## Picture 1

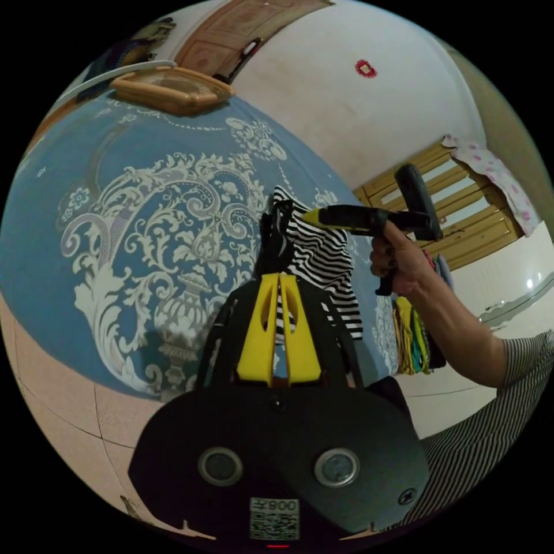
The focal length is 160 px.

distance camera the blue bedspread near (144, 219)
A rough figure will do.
Maybe 17 cm.
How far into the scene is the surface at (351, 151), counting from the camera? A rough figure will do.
It's 180 cm away.
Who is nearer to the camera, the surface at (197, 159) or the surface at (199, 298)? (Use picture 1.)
That would be the surface at (199, 298).
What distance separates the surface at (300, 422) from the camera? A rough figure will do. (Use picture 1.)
I'd say 4 cm.
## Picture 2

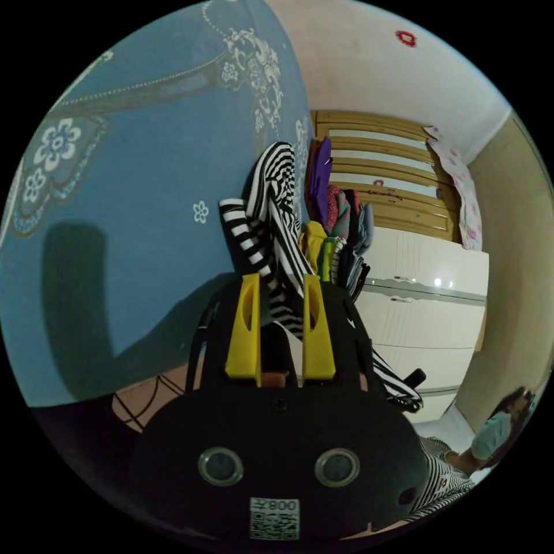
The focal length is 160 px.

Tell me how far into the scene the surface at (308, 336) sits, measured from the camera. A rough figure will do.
Approximately 8 cm.
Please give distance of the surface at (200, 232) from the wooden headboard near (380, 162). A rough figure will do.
It comes to 222 cm.
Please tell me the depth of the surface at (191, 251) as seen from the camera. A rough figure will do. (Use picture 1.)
The depth is 20 cm.
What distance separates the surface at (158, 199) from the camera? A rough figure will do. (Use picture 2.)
11 cm from the camera.
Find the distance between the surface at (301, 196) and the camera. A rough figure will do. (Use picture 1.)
I'd estimate 44 cm.
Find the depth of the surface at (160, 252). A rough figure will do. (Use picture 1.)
Roughly 17 cm from the viewpoint.
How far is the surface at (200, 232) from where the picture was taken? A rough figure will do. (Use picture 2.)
Estimated at 16 cm.
